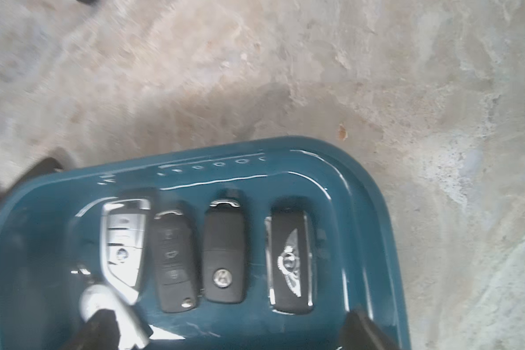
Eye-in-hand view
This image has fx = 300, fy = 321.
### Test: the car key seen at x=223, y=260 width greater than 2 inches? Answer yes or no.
No.

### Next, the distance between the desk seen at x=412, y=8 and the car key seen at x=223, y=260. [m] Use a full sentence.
From the desk seen at x=412, y=8 to the car key seen at x=223, y=260 it is 0.222 metres.

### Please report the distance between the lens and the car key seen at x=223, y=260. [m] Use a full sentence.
From where the picture was taken, the car key seen at x=223, y=260 is about 0.217 metres away.

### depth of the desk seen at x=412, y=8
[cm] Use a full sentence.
The camera is separated from the desk seen at x=412, y=8 by 22.1 centimetres.

